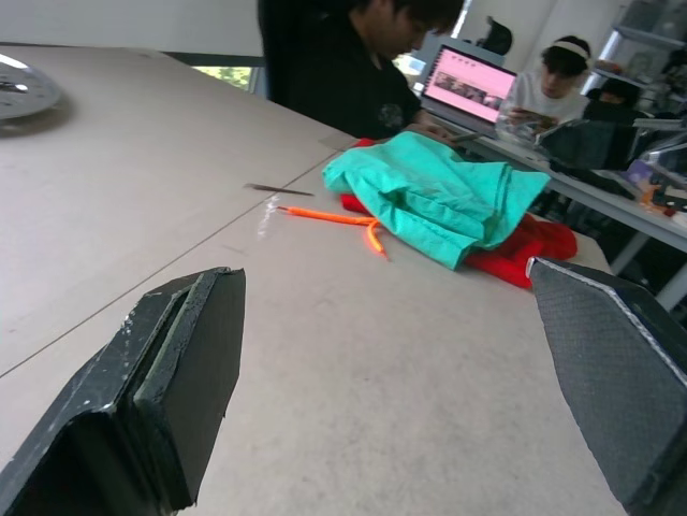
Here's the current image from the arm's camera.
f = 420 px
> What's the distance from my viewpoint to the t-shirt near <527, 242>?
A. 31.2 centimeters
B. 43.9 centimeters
B. 43.9 centimeters
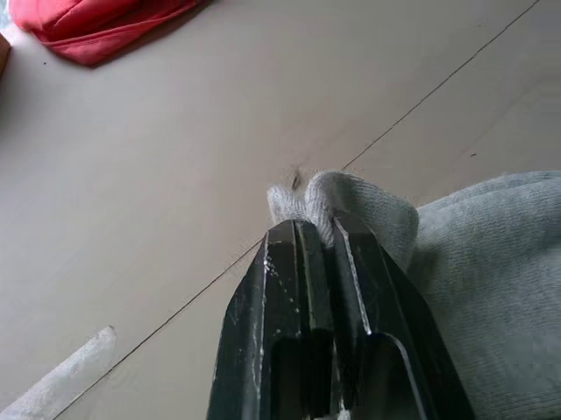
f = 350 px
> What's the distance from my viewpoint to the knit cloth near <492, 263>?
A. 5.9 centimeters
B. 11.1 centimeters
B. 11.1 centimeters
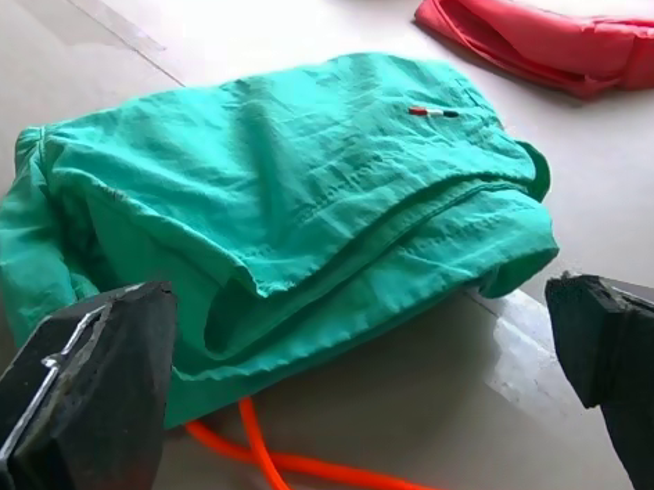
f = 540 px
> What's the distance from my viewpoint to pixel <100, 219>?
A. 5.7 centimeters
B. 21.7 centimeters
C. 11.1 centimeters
B. 21.7 centimeters
